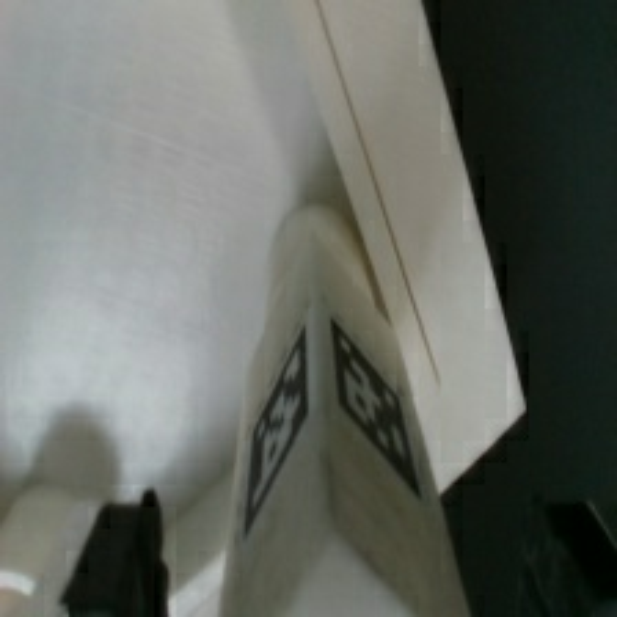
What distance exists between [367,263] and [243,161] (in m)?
0.042

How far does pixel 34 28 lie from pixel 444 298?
0.122 metres

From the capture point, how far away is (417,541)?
0.228ft

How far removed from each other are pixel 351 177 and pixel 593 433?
0.408ft

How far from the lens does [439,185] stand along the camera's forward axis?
11.2 cm

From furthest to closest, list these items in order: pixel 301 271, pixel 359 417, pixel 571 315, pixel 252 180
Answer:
pixel 571 315, pixel 252 180, pixel 301 271, pixel 359 417

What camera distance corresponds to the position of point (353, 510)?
0.061 meters

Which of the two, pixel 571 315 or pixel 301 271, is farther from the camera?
pixel 571 315

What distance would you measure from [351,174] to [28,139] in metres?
0.096

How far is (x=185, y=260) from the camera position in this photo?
0.141 metres

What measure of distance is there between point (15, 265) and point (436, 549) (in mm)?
135

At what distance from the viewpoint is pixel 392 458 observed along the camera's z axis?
0.260 ft

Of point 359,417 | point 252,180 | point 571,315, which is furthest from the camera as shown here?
point 571,315

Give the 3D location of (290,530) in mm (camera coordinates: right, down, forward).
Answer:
(-3, 19, 65)

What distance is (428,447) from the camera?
132 millimetres

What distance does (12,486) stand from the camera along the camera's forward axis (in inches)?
6.19

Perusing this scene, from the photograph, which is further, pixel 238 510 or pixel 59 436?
pixel 59 436

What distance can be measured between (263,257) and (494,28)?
0.081m

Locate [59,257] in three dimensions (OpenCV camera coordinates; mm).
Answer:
(-80, -8, 138)

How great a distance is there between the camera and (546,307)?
155 millimetres

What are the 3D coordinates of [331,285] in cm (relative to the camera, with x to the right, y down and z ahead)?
(0.4, -0.2, 10.3)

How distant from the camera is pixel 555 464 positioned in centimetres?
17.1
